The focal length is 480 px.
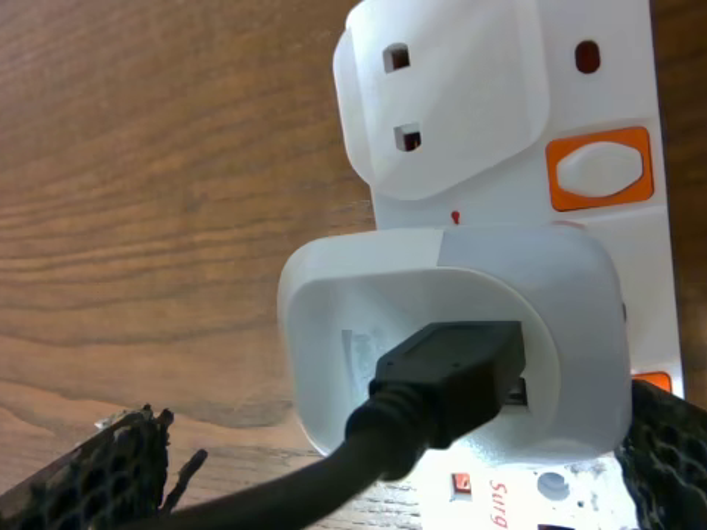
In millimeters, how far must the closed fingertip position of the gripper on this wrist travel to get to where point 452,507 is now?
50

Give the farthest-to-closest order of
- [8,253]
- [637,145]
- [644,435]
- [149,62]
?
[8,253]
[149,62]
[637,145]
[644,435]

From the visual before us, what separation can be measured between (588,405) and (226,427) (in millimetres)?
150

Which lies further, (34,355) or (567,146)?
(34,355)

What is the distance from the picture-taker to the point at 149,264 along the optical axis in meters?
0.193

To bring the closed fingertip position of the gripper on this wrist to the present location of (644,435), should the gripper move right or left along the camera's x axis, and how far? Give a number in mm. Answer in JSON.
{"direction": "right", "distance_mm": 44}

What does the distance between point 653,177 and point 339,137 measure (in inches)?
3.46

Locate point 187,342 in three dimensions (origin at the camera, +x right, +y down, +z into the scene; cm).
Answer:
(-6.5, 3.1, 19.1)

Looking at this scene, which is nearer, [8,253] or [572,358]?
[572,358]

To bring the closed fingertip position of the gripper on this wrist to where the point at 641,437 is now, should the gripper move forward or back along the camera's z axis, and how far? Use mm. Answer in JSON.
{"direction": "back", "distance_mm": 19}

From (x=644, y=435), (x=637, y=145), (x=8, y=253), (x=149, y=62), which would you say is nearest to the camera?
(x=644, y=435)

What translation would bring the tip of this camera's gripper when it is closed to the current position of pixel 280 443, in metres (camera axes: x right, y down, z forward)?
(-0.031, 0.033, 0.085)

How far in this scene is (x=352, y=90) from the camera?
0.113 meters

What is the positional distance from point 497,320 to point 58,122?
0.204 meters

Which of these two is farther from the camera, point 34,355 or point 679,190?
point 34,355

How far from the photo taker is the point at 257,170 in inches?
6.47

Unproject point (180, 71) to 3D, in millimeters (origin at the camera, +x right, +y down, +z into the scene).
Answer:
(-61, -69, 171)

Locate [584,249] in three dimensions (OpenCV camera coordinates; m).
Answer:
(0.039, -0.003, 0.079)

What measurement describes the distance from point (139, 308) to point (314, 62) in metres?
0.122

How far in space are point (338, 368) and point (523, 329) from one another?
37 millimetres

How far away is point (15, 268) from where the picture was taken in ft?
0.756

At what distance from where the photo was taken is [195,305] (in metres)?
0.186

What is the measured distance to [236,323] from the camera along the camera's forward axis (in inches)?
7.05

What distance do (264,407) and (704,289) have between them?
0.476 feet

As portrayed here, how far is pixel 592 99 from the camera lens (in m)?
0.097

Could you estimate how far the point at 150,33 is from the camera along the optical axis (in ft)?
0.570

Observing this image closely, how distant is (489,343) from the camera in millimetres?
65
